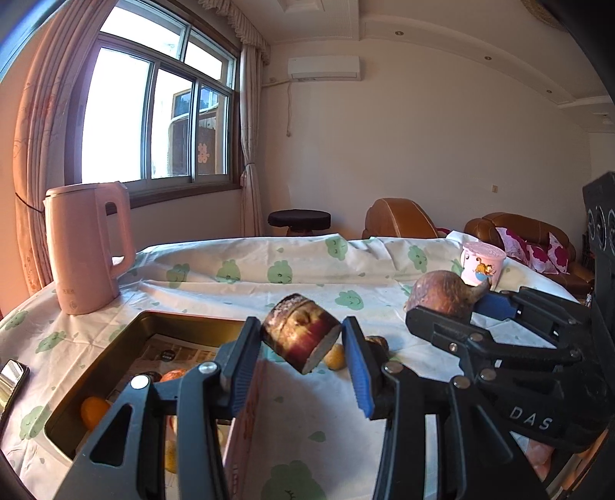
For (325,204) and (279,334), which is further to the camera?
(325,204)

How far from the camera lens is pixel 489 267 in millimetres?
345

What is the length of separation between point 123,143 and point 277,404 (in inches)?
59.70

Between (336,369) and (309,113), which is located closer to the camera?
(336,369)

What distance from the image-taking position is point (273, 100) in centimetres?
219.5

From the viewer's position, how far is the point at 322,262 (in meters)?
0.43

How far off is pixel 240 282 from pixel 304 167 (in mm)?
2293

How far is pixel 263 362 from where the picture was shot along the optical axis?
0.23 m

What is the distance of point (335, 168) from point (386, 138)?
2.141ft

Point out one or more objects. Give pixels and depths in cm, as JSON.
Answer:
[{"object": "dark round stool", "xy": [299, 220], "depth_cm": 204.1}, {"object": "air conditioner", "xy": [325, 68], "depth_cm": 186.3}, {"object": "cream wall", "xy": [442, 146], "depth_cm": 198.8}]

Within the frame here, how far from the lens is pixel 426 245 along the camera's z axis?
1.552ft

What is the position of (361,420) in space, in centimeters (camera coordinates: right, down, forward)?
(5.2, 13.2, 16.2)

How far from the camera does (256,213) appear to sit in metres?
2.35

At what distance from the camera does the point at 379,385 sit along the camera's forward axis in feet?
0.23

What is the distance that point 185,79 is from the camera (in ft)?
4.19

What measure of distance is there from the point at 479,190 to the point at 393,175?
1096 millimetres

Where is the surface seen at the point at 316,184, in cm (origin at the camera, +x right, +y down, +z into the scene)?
(16.4, -85.2, 244.1)

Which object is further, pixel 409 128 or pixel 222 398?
pixel 409 128
